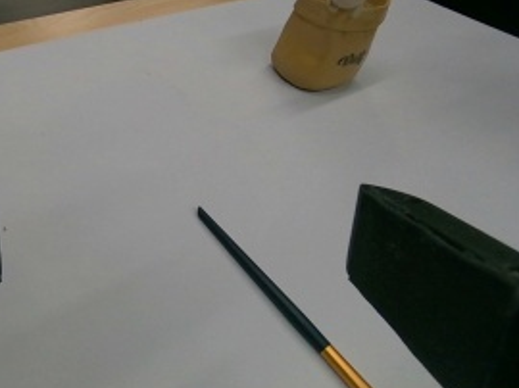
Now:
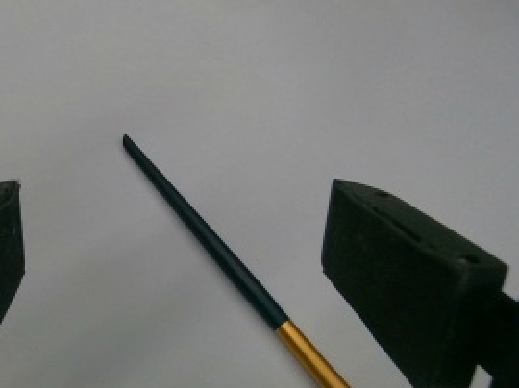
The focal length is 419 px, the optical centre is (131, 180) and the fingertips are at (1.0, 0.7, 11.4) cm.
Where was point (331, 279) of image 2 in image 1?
[358, 287]
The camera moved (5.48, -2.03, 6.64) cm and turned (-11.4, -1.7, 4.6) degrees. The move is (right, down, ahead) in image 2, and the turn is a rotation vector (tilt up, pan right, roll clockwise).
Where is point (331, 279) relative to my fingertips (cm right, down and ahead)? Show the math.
Match in image 1: (358, 287)
Lens distortion: small
With the camera's turn undone = (358, 287) rotated by (11.4, 1.7, -4.6) degrees = (373, 184)
Disparity in y = 184 - 279 = -95 px
Pixels from centre = 184 - 180 = 4 px
Depth = (focal length * move down - pixels from centre * move ahead) / disparity = (419 * (-2.03) - 4 * 6.64) / (-95) = (-850.57 - 26.56) / (-95) = -877.13 / (-95) = 9.2 cm
Right of the camera = (x - centre x) * depth / focal length = (331 - 131) * 9.2 / 419 = 4.4 cm
Down from the camera = (y - centre y) * depth / focal length = (279 - 180) * 9.2 / 419 = 2.2 cm
From the fingertips = (right, down, depth) - fingertips = (4.4, 2.2, 9.2) - (1.0, 0.7, 11.4) = (3.4, 1.5, -2.2) cm
Would the fingertips close on that exact spot? maybe
